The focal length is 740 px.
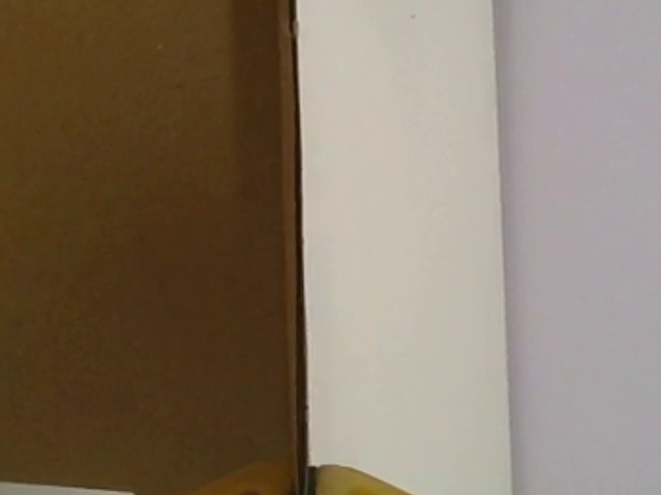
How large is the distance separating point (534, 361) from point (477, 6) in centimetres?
24.8

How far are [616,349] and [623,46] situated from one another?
0.195 m

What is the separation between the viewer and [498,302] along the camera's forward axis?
506mm

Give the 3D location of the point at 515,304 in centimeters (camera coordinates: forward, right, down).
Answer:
(52.1, 12.8, 3.9)

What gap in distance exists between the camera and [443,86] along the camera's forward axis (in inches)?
15.76

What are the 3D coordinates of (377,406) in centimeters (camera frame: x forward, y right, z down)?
(36.6, 2.2, 7.8)

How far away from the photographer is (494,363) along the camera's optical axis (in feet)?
1.670

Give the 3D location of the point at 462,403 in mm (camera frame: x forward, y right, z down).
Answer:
(463, 81, 96)

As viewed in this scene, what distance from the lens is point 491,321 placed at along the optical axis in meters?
0.494

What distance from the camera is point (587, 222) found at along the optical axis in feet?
1.548

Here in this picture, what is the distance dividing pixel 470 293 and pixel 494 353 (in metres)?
0.069

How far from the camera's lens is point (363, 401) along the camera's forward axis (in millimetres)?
354

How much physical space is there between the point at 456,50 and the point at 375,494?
36.1 cm

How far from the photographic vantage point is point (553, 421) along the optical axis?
1.764 feet

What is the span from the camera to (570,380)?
1.700 ft

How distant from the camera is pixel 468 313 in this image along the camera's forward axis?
0.459 metres
